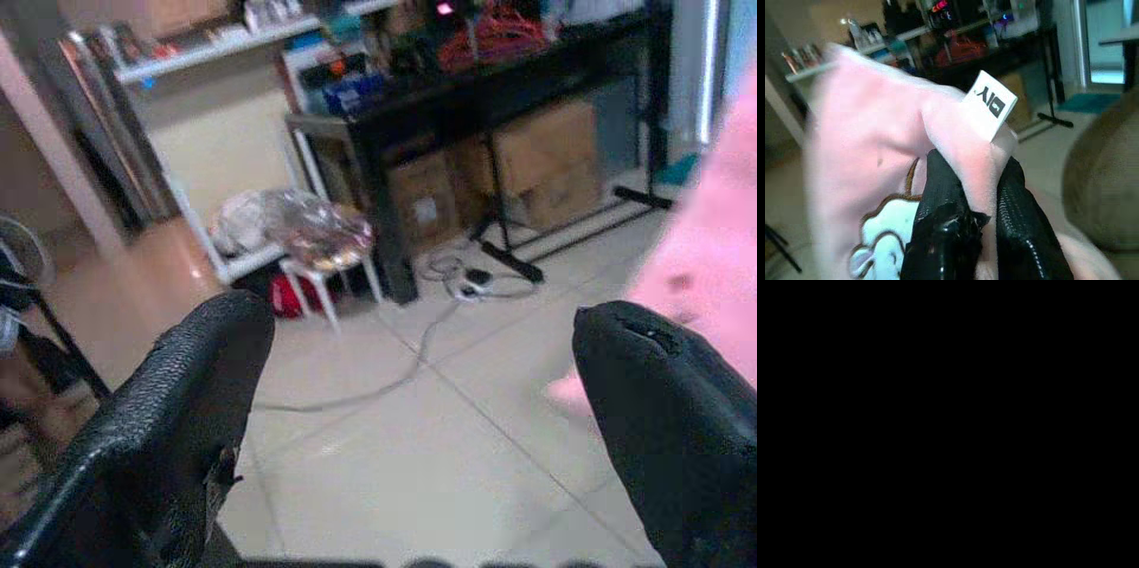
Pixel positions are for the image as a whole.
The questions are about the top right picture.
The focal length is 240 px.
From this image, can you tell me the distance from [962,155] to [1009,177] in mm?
15

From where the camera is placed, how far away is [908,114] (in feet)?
0.380

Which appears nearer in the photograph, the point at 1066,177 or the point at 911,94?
the point at 911,94

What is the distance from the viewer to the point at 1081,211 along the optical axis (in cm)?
53.2

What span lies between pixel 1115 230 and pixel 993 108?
23.24 inches

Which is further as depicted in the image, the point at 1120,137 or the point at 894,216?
the point at 1120,137

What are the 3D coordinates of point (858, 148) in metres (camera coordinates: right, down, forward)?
(-0.052, 0.005, 0.130)

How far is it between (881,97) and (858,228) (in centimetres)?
7.2

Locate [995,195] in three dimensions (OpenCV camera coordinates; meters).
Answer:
(0.011, 0.015, 0.064)

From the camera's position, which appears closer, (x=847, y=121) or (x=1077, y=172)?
(x=847, y=121)

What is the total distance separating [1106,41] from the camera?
83.1cm

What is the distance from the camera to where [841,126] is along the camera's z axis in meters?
0.138

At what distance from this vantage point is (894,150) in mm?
120

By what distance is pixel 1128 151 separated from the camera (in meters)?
0.485

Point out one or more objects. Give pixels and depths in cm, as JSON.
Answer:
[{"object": "white label", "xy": [989, 105], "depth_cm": 7.5}]

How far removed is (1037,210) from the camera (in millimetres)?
62

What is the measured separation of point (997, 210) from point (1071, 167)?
0.547 meters

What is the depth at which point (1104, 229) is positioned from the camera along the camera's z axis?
52.1 centimetres
